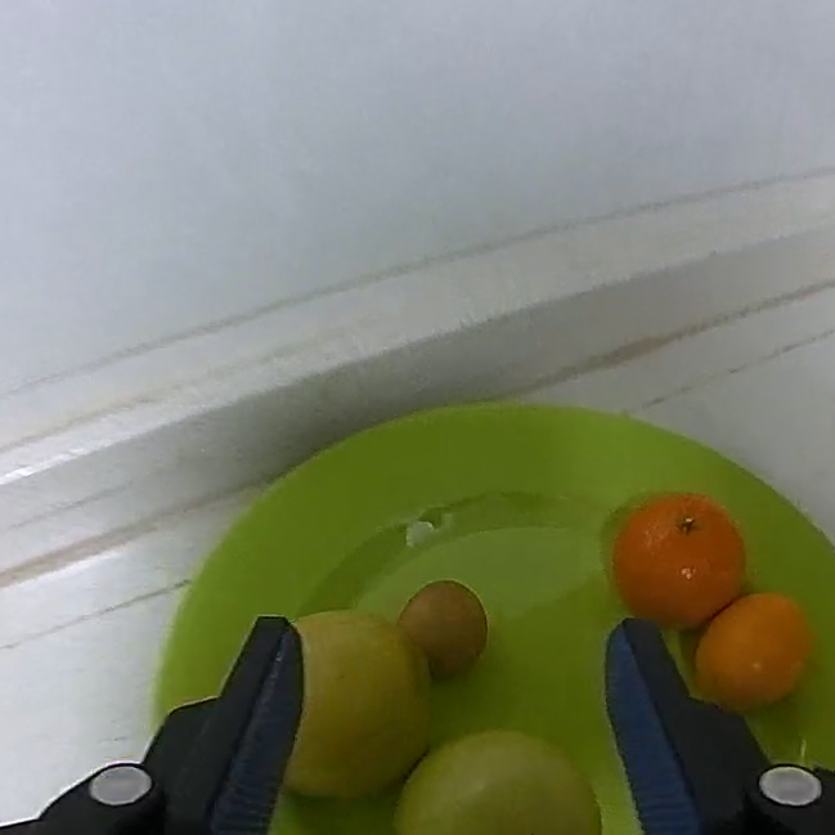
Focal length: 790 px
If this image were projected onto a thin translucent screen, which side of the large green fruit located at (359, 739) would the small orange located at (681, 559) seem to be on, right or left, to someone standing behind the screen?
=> Left
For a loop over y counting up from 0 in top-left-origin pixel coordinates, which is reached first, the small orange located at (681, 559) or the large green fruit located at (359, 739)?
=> The small orange
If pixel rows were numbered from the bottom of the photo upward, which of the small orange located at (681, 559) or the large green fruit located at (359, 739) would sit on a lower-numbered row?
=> The large green fruit
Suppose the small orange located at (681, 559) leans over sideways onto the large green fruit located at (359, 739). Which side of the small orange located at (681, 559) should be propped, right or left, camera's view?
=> Left
